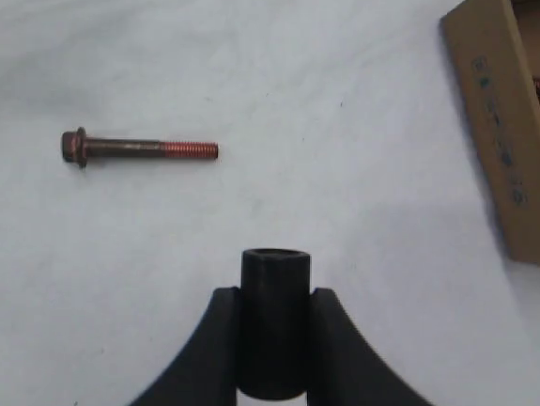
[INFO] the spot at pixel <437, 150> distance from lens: 26.0 cm
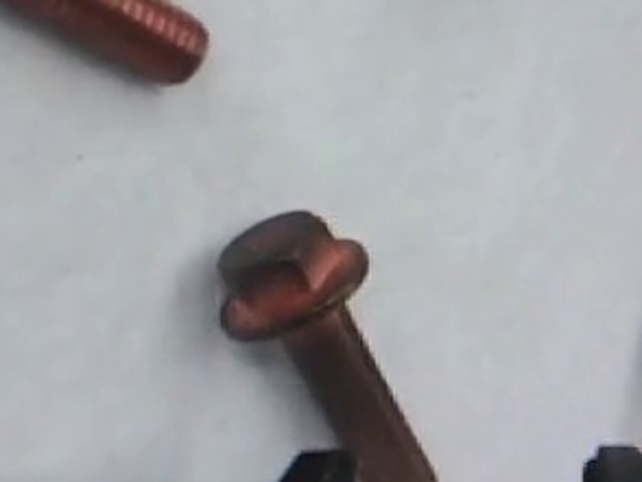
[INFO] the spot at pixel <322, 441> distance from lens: 15.1 cm
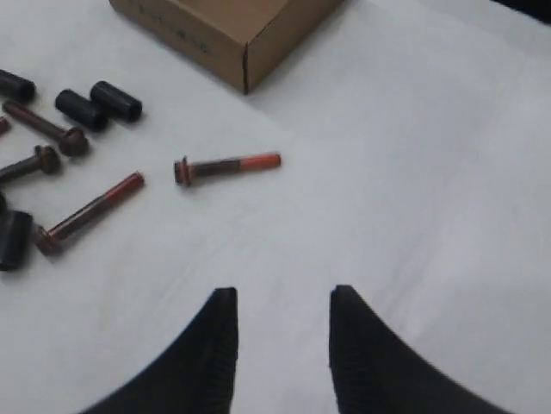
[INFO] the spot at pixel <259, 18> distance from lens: 35.3 cm
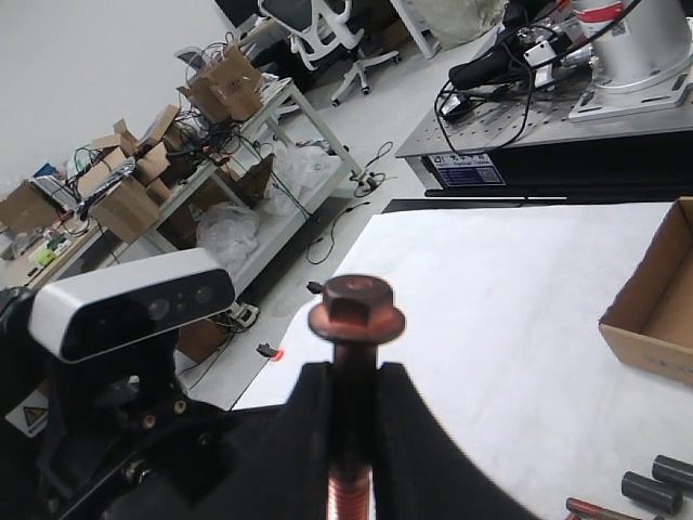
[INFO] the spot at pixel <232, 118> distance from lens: 230.6 cm
